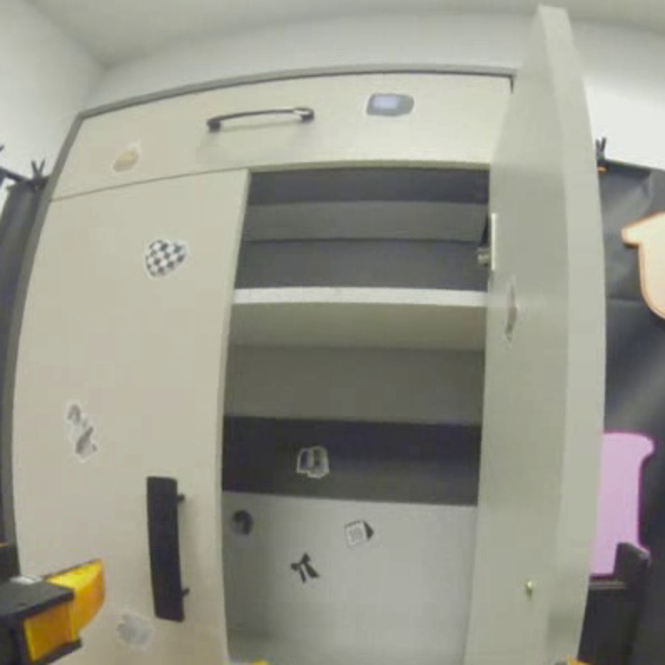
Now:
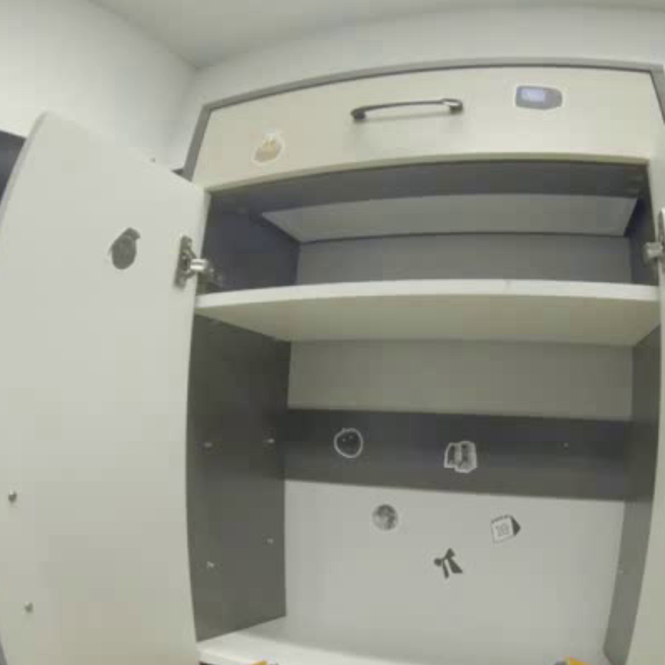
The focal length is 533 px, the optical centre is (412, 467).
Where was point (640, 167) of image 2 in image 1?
[483, 173]
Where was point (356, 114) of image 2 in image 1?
[212, 123]
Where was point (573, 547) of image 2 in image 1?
[426, 551]
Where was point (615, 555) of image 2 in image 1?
[465, 559]
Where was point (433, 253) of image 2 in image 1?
[288, 259]
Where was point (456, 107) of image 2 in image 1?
[308, 115]
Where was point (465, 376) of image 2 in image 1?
[316, 382]
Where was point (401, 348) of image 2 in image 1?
[255, 354]
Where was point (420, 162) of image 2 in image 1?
[263, 172]
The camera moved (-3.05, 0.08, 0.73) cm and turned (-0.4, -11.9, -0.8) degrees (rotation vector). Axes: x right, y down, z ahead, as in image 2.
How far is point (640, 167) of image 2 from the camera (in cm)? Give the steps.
In image 1: (483, 173)
Lens distortion: too large to triangulate
Depth by eye ≈ 21.7 cm
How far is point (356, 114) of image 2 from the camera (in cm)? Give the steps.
In image 1: (212, 123)
Lens distortion: too large to triangulate
Depth by eye ≈ 24.5 cm
